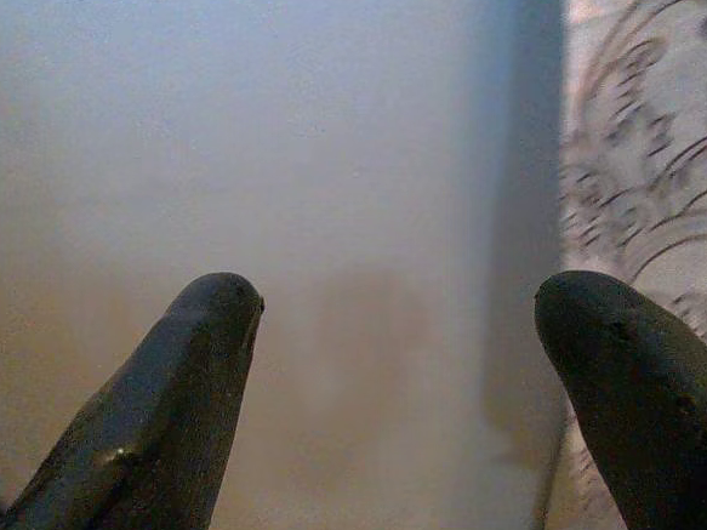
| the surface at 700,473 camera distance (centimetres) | 6.1 |
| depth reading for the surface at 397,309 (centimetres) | 45.2 |
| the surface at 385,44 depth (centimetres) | 31.8 |
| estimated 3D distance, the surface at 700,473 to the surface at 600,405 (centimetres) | 2.1 |
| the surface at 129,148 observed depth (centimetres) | 38.1 |
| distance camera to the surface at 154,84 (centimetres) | 34.9 |
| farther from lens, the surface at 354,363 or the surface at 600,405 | surface at 354,363 |
